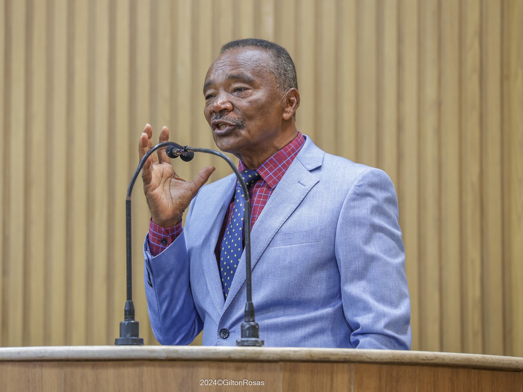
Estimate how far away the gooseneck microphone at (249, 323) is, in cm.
471.1
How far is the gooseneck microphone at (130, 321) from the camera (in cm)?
471.0
